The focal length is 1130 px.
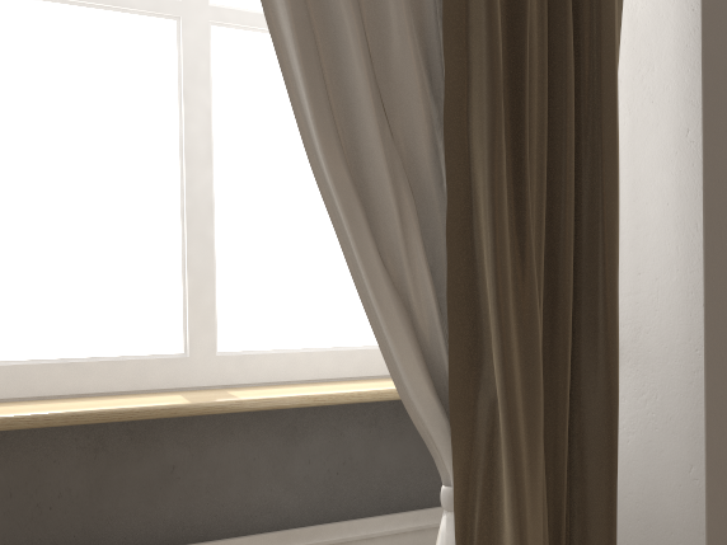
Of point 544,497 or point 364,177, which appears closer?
point 364,177

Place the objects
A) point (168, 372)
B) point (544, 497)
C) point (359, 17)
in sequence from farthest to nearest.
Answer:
1. point (168, 372)
2. point (544, 497)
3. point (359, 17)

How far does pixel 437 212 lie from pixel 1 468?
1154 millimetres

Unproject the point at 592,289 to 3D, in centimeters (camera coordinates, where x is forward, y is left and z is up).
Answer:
(254, -52, -4)

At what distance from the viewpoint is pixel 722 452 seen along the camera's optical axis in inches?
104

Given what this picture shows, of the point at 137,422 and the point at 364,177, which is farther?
the point at 137,422

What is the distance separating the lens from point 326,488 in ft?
10.1

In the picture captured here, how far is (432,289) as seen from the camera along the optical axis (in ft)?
7.74

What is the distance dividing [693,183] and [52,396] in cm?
163

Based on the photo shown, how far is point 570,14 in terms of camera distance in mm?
2536

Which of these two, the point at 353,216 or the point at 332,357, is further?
the point at 332,357

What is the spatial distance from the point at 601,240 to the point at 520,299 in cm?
28

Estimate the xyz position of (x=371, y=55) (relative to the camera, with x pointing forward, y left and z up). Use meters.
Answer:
(2.38, -0.02, 0.45)

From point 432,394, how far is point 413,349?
106 mm

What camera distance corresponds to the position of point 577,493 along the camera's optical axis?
8.29ft

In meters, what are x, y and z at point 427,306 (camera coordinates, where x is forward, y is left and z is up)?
(2.37, -0.14, -0.07)

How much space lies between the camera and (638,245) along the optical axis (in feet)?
9.15

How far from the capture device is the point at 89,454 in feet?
8.87

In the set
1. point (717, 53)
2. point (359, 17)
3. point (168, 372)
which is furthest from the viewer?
point (168, 372)

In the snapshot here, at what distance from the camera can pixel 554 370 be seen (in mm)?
2537

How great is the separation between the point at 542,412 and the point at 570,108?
2.25ft

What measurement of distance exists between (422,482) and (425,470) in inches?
1.3

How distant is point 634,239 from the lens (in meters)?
2.80
